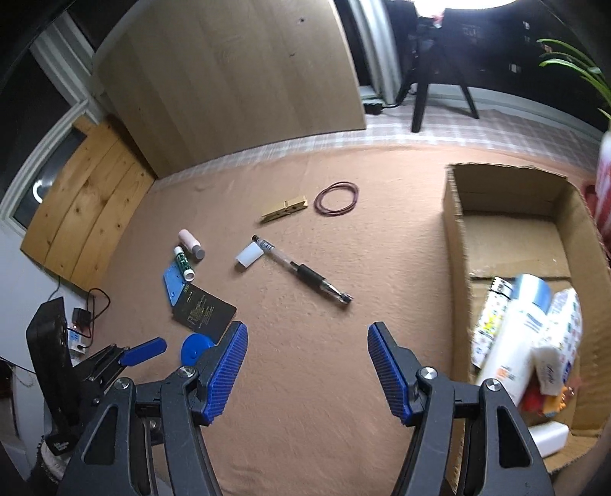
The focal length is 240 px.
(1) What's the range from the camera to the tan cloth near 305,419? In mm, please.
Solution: roughly 177 millimeters
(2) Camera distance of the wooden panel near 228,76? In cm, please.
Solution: roughly 29.2 centimeters
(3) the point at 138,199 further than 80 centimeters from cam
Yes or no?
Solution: no
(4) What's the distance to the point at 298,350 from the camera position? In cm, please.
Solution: roughly 21.0 centimeters
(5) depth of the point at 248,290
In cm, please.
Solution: roughly 26.0 centimeters
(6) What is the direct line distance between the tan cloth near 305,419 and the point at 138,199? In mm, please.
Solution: roughly 658 millimeters
